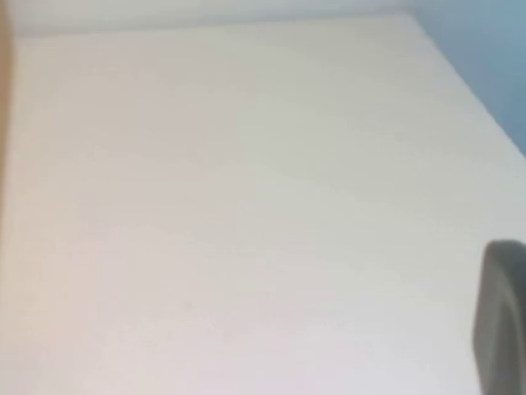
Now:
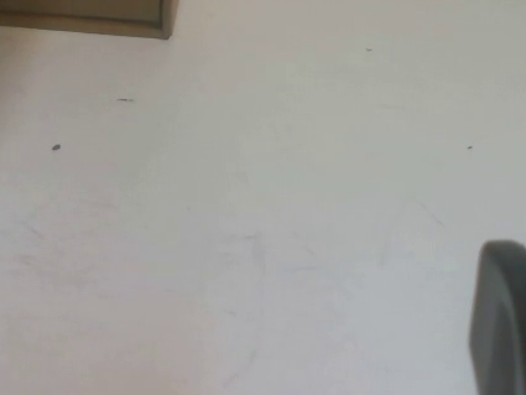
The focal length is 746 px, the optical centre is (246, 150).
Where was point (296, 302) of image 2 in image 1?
out of view
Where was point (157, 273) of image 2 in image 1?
out of view
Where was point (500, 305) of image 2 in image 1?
on the gripper
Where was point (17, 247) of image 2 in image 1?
out of view
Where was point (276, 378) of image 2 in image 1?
out of view
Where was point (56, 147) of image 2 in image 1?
out of view
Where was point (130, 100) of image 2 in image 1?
out of view
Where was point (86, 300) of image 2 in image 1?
out of view
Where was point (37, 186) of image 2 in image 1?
out of view
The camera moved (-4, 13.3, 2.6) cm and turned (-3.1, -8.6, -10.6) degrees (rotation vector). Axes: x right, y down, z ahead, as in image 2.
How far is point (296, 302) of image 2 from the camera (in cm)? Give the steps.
In image 1: out of view, so can't triangulate
Estimated depth ~ 28.1 cm
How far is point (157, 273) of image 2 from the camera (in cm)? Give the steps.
In image 1: out of view, so can't triangulate
Estimated depth ~ 28.8 cm
